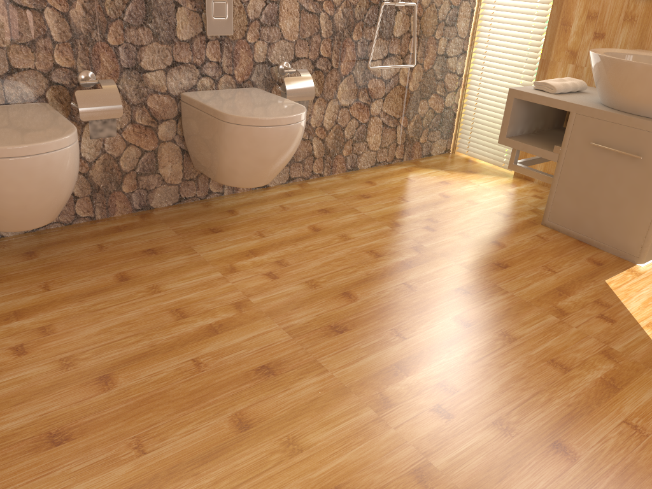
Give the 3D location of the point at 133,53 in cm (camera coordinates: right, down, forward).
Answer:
(-74, -74, 217)

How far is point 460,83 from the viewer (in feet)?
11.1

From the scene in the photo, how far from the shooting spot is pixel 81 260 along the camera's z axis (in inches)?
81.1

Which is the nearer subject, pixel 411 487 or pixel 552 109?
pixel 411 487

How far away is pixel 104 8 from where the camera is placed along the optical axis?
2.05 metres

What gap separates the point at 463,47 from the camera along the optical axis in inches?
129

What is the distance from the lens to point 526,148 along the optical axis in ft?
8.65

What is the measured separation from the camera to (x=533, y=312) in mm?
1949

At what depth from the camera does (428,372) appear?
1.62m

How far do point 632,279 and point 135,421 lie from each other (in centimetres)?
190

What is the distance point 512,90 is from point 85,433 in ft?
7.40

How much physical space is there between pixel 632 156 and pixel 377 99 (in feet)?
4.26

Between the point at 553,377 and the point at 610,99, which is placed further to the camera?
the point at 610,99

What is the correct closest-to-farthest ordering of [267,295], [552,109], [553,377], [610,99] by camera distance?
[553,377], [267,295], [610,99], [552,109]

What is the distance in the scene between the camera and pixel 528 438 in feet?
4.64

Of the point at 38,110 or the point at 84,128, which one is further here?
the point at 84,128

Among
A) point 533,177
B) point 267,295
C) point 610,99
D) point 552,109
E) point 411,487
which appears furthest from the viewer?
point 552,109

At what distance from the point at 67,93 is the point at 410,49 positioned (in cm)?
177

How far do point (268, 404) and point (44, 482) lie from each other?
526mm

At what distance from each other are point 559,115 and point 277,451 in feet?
7.80

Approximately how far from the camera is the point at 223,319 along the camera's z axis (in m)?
1.79

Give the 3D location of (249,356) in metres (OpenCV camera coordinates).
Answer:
(-0.22, 0.32, 1.63)

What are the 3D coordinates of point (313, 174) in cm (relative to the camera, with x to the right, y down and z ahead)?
(-7, -37, 296)
